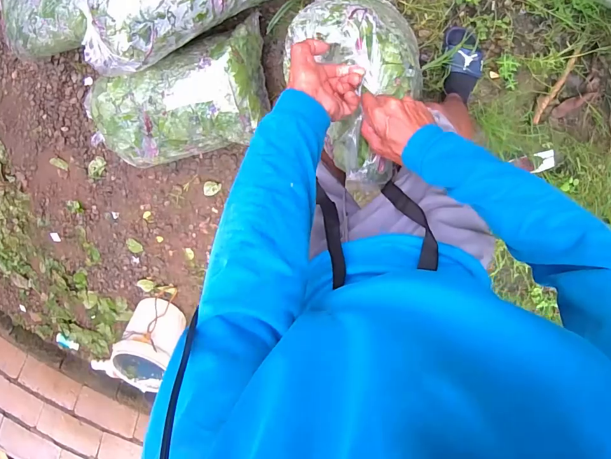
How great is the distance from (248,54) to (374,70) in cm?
49.2

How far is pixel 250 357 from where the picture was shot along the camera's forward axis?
28.4 centimetres

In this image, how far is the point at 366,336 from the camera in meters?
0.280

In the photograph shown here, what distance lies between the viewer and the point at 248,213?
36.3cm

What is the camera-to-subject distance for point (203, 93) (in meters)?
0.891

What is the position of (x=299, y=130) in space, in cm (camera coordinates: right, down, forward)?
(-0.8, -10.7, 41.6)

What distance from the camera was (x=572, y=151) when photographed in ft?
3.496

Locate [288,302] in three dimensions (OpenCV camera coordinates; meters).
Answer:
(-0.016, 0.064, 0.344)

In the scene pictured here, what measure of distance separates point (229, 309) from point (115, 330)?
1.865m

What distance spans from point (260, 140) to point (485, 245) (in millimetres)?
332

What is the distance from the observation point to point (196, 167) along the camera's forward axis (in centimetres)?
129.1

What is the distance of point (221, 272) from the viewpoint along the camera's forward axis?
0.334 m

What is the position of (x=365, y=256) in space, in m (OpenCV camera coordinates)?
(0.079, 0.035, 0.511)

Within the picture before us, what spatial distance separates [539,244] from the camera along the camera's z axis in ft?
0.991

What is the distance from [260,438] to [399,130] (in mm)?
390

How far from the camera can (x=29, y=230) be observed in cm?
152.4
